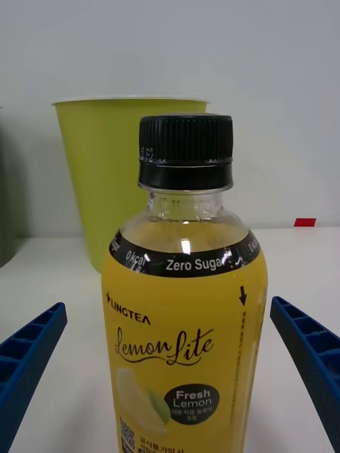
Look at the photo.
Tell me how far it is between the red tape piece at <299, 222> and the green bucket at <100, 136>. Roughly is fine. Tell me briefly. Approximately 437 mm.
